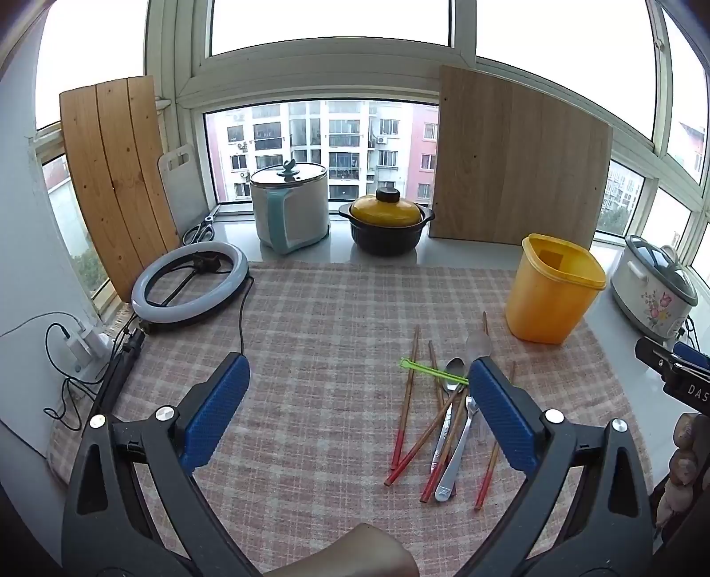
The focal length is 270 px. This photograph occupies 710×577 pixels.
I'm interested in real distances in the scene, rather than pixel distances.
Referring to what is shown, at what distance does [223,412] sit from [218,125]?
77.4 centimetres

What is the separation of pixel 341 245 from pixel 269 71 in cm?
45.3

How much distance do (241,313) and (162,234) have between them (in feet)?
1.085

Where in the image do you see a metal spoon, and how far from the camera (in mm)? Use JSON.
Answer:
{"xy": [455, 448], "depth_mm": 250}

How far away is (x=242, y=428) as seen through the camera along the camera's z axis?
0.268 meters

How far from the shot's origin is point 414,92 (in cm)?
50.9

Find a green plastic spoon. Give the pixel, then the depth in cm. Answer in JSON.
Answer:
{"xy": [433, 371], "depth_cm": 32.3}

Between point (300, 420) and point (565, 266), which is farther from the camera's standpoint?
point (565, 266)

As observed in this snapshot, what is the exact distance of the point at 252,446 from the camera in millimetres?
253

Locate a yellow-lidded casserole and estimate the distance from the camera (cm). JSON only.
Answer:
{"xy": [386, 222], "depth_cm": 51.7}

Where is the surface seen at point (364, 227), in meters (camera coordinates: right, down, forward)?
(0.016, -0.102, 0.519)

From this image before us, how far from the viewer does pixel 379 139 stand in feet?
2.090

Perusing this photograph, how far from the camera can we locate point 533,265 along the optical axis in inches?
12.34

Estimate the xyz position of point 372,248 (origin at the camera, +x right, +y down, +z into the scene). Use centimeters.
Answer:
(3.4, -6.5, 55.3)

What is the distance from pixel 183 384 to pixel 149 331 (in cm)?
13.8

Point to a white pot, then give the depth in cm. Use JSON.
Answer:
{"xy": [291, 207], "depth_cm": 49.9}

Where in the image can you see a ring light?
(191,289)

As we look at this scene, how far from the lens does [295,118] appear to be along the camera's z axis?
600mm

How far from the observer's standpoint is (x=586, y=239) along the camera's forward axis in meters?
0.605

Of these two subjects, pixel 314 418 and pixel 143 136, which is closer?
pixel 314 418

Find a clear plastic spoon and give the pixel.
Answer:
[478, 344]

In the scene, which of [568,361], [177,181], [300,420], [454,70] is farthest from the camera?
[177,181]

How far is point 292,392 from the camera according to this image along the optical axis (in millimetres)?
316
